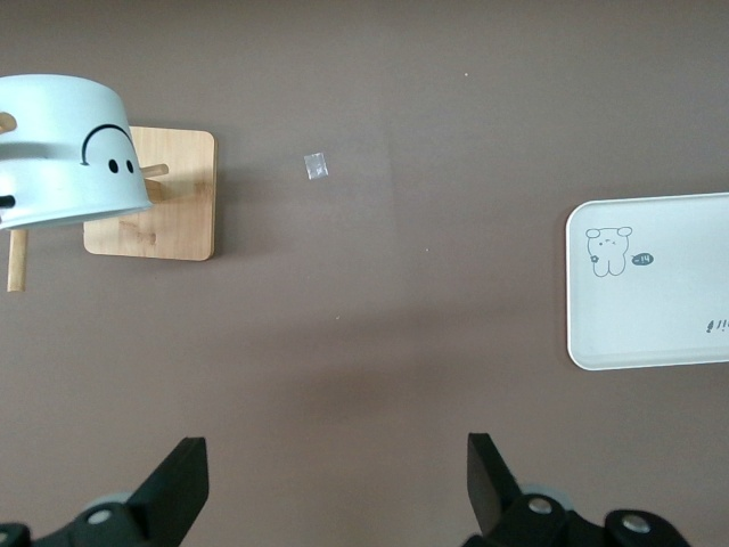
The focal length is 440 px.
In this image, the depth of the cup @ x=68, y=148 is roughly 27.5 centimetres.
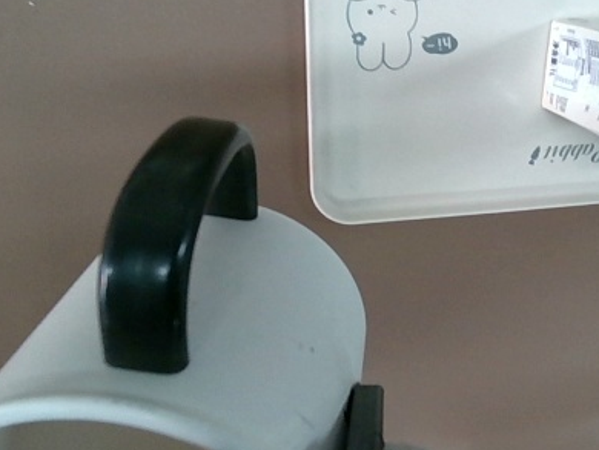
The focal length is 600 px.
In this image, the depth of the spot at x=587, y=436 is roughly 63.6 centimetres.
